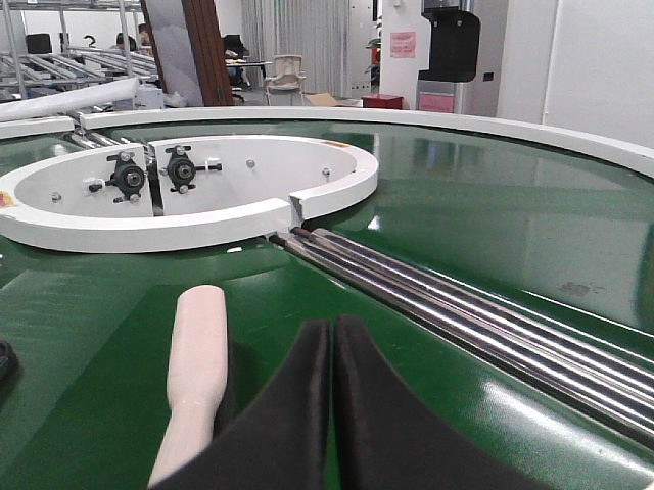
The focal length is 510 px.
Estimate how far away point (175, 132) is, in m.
1.490
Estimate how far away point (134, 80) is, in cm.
196.2
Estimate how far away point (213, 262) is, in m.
0.602
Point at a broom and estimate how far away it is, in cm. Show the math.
Position in the image: (199, 347)
Opposite edges: (167, 383), (224, 392)
Size in pixels = √((224 - 167)² + (392 - 383)²) = 58 px
Real size ≈ 3.7 cm
Distance from the camera = focal length · real size / size in pixels = 510 · 3.7 / 58 = 32.5 cm
